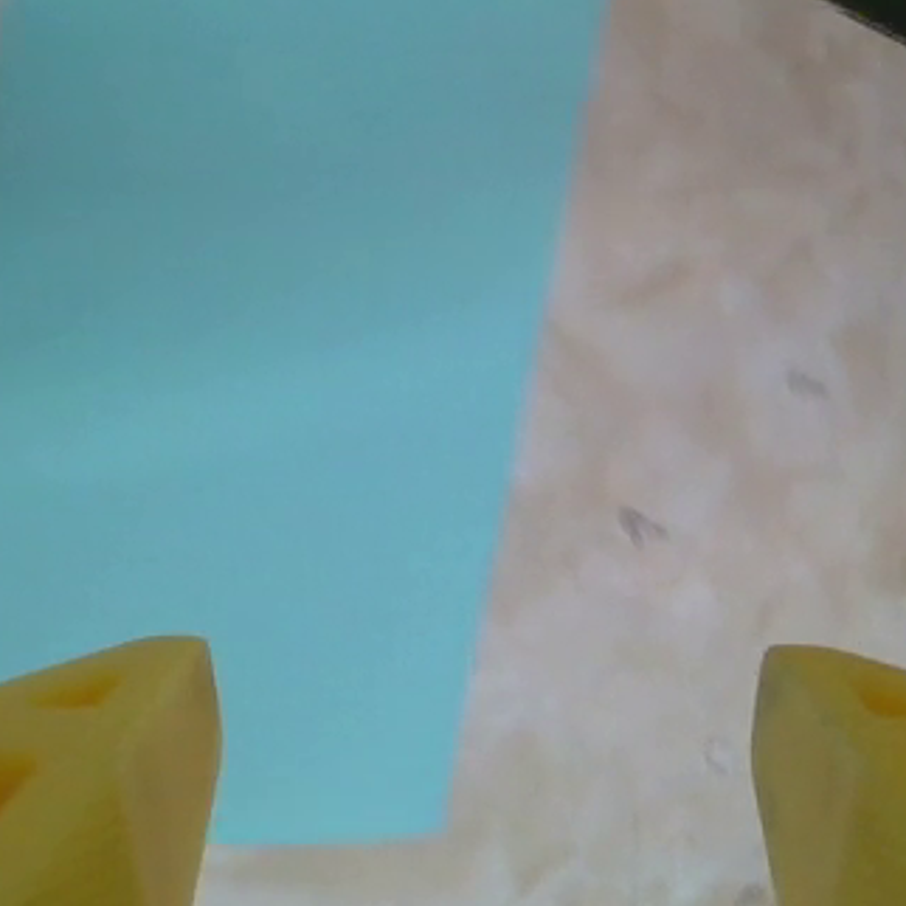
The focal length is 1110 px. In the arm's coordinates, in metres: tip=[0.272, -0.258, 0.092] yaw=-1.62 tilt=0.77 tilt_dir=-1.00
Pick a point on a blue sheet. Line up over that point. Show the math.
Blue sheet: pixel (226, 350)
Where the gripper would land: (141, 513)
Offset right in the picture ≈ 0.013 m
Offset up in the picture ≈ 0.023 m
Picture right, in the arm's axes = (cos(yaw), sin(yaw)) = (cos(-1.62), sin(-1.62)) = (-0.049, -0.999)
Picture up, in the arm's axes = (-sin(yaw), cos(yaw)) = (0.999, -0.049)
Move = offset right × picture right + offset up × picture up = 0.013 × (-0.049, -0.999) + 0.023 × (0.999, -0.049) = (0.022, -0.014) m
New position = tip + move = (0.272, -0.258) + (0.022, -0.014) = (0.294, -0.272) m
Distance to move = √(0.022² + (-0.014)²) = 0.026 m
Lined up to begin with (within 0.02 m)? 0.026 ≥ 0.02, so no
